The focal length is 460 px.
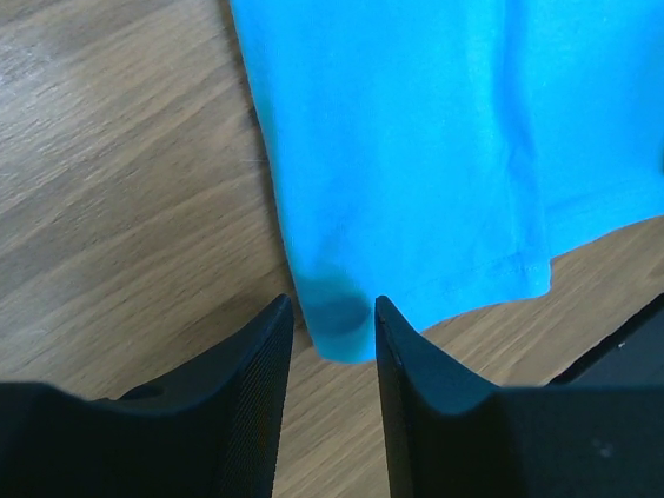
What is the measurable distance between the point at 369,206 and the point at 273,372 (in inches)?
2.75

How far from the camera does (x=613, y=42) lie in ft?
0.572

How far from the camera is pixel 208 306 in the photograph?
0.153 metres

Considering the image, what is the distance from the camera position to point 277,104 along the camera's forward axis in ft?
0.440

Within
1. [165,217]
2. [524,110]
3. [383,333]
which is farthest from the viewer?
[524,110]

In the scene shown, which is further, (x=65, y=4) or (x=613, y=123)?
(x=613, y=123)

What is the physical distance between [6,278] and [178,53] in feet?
0.257

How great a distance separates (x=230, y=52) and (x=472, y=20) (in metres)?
0.080

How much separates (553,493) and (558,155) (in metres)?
0.179

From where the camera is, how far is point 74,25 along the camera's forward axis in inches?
4.62

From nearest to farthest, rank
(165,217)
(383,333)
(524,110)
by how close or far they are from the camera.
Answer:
(383,333), (165,217), (524,110)

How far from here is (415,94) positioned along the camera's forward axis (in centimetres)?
15.2

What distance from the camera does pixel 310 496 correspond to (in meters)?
0.198

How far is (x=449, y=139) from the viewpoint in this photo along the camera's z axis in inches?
6.35

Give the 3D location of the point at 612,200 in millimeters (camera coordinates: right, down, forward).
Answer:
(123, -21, 196)

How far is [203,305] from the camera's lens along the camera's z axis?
0.153 metres

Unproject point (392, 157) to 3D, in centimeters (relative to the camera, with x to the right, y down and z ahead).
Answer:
(2.1, -3.1, 15.5)

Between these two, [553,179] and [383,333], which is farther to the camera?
[553,179]

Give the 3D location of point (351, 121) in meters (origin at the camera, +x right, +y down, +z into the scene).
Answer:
(0.006, -0.040, 0.146)

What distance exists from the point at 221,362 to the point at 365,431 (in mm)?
126

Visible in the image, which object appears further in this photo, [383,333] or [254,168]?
[254,168]

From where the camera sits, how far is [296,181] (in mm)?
144

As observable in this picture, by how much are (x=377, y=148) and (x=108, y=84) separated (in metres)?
0.080
